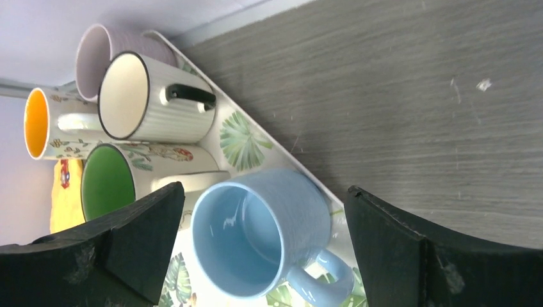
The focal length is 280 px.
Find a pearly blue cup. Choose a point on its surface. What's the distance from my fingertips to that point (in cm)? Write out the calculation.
Where the fingertips would meet: pixel (262, 190), depth ≈ 14.9 cm
Pearly blue cup: pixel (260, 215), depth ≈ 28.7 cm
Ahead = object depth − fingertip depth = 28.7 − 14.9 = 13.8 cm
Right of the fingertips ≈ -0.4 cm
Down from the fingertips ≈ 4.3 cm
Straight-line distance = √(ahead² + right² + down²) = √(13.8² + (-0.4)² + 4.3²) = 14.5 cm
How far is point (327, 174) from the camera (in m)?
0.266
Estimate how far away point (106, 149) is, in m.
0.259
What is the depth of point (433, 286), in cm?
7.0
